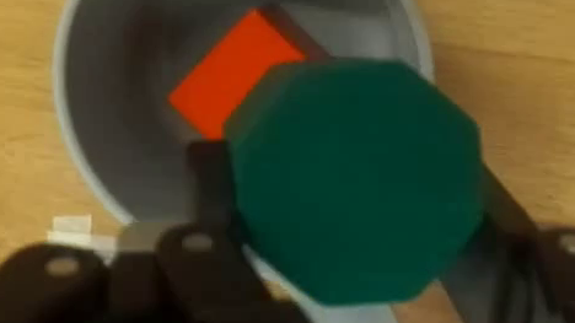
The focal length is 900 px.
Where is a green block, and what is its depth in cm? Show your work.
Position in the image: (359, 182)
Edges: (234, 201), (482, 161)
Apparent size = √((482 - 234)² + (201 - 161)²) = 251 px
True size ≈ 4.1 cm
Distance = focal length × true size / apparent size = 900 × 4.1 / 251 = 14.7 cm
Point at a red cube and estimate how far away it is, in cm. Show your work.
Position in the image: (231, 69)
Edges: (186, 121), (287, 31)
Apparent size = √((287 - 186)² + (121 - 31)²) = 135 px
True size ≈ 3.4 cm
Distance = focal length × true size / apparent size = 900 × 3.4 / 135 = 22.7 cm
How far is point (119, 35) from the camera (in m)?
0.233
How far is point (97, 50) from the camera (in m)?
0.223
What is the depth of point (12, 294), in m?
0.113
